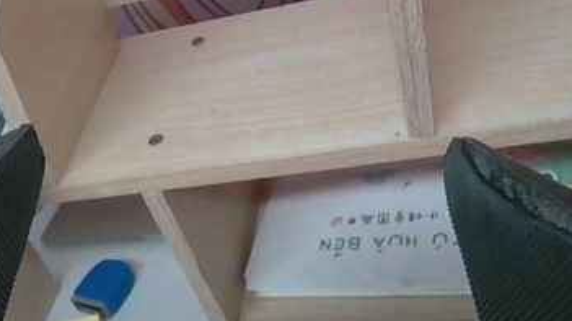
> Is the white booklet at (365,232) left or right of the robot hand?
Right
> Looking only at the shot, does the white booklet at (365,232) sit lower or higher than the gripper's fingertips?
Lower
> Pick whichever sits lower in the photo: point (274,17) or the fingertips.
The fingertips
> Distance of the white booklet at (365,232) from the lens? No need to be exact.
381 millimeters
